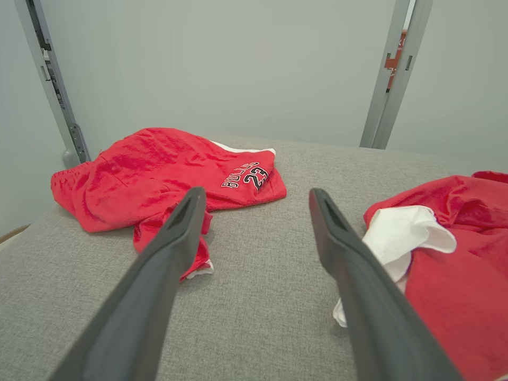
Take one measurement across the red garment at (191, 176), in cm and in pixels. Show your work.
Physical span ≈ 26.6 cm
Opposite edges: (71, 213), (274, 151)
Span in pixels = √((274 - 71)² + (213 - 151)²) = 212 px
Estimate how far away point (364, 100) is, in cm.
69.4
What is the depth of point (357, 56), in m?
0.642
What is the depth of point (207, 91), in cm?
75.6
